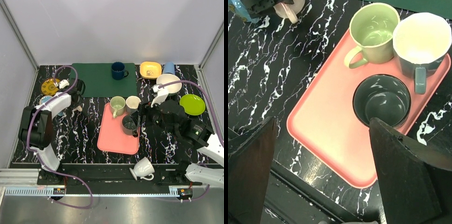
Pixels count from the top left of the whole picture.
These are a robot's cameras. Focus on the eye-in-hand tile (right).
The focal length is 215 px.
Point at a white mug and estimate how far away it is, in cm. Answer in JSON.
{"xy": [421, 37], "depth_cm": 32.4}
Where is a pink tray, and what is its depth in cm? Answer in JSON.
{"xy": [322, 120], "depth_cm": 45.2}
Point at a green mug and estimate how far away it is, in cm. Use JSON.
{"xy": [375, 27], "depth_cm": 42.4}
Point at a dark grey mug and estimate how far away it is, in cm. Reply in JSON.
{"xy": [382, 101], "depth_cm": 40.8}
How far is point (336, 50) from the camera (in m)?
0.48
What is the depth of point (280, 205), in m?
0.44
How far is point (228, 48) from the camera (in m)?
0.61
